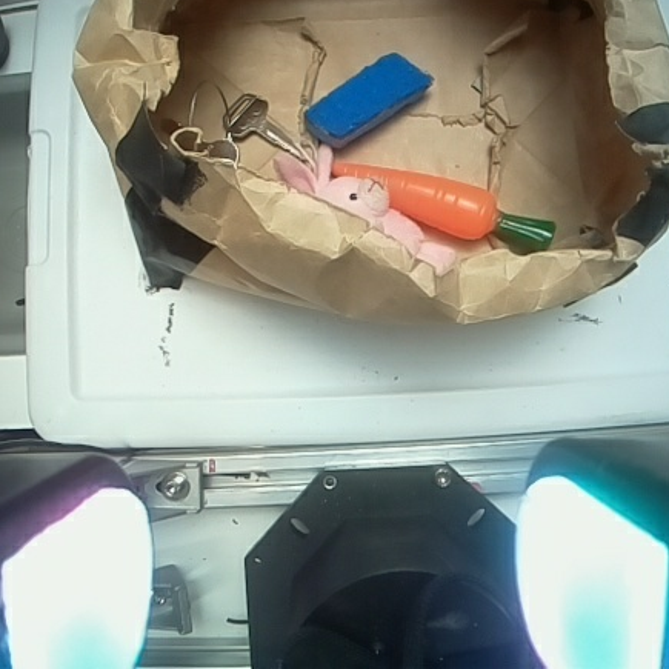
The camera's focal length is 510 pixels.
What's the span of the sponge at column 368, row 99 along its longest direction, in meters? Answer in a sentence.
The real-world length of the sponge at column 368, row 99 comes to approximately 0.072 meters.

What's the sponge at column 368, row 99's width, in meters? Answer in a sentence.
The real-world width of the sponge at column 368, row 99 is close to 0.031 meters.

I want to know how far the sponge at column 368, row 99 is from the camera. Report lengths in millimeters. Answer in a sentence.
The sponge at column 368, row 99 lies at roughly 281 millimeters from the camera.

